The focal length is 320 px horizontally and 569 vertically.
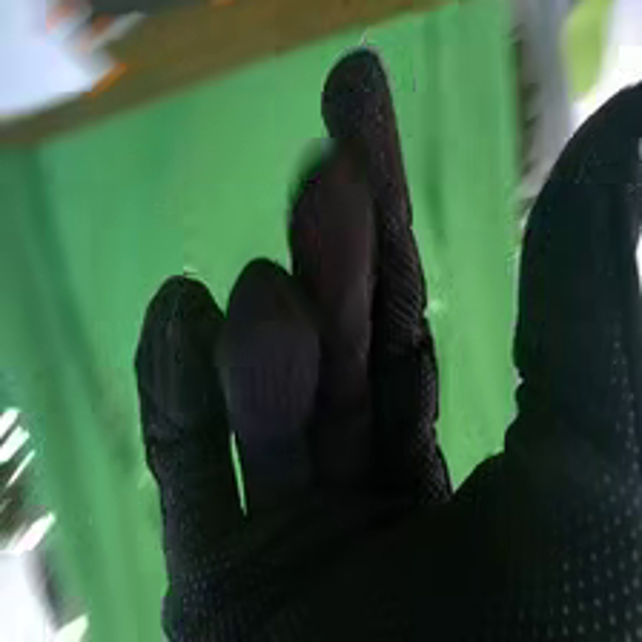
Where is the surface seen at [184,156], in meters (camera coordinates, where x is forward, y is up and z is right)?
(1.120, 0.318, -0.484)

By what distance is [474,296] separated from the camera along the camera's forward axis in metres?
1.28

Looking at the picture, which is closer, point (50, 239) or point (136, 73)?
point (136, 73)

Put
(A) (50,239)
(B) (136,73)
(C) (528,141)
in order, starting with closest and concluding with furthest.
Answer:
(B) (136,73) → (A) (50,239) → (C) (528,141)

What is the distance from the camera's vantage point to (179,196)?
3.713 feet

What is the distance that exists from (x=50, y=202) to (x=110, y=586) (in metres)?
0.81

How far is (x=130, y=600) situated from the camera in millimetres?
1250

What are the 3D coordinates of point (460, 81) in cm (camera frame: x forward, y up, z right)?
(120.5, 49.9, 50.8)

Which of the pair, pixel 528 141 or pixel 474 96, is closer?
pixel 474 96

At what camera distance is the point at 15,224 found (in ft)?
3.46

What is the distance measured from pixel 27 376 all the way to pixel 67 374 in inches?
4.42

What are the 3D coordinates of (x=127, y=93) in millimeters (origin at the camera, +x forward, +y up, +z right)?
(353, 140, -216)

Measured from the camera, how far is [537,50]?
2133 mm

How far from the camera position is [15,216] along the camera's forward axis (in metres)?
1.05

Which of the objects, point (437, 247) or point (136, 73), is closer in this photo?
point (136, 73)

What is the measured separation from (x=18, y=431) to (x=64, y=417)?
0.13 metres

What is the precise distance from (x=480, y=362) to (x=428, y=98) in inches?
24.82

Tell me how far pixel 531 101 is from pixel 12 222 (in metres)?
2.75

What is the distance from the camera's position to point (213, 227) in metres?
1.15

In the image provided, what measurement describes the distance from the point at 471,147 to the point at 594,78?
5.510ft

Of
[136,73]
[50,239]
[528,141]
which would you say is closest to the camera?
[136,73]

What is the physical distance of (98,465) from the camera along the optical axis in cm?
117.1

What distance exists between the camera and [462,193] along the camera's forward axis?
1.23 meters
